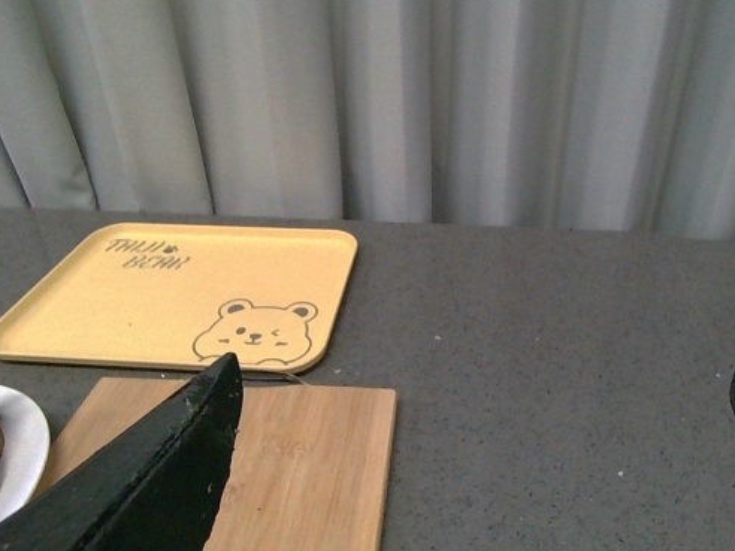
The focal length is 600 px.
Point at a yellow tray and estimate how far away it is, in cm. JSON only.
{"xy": [147, 294], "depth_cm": 60.2}
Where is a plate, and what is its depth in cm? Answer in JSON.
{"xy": [11, 483], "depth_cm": 39.3}
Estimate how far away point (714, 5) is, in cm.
62.2
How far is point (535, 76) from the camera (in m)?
0.657
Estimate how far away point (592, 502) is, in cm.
39.9
